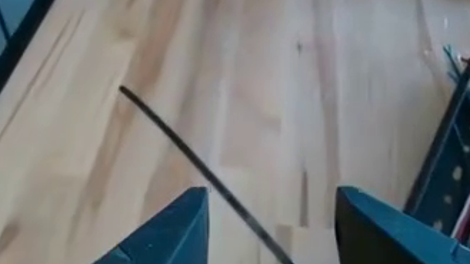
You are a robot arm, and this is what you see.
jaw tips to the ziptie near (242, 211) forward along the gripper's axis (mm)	176
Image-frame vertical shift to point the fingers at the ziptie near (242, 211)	down
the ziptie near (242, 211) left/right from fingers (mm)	3 left
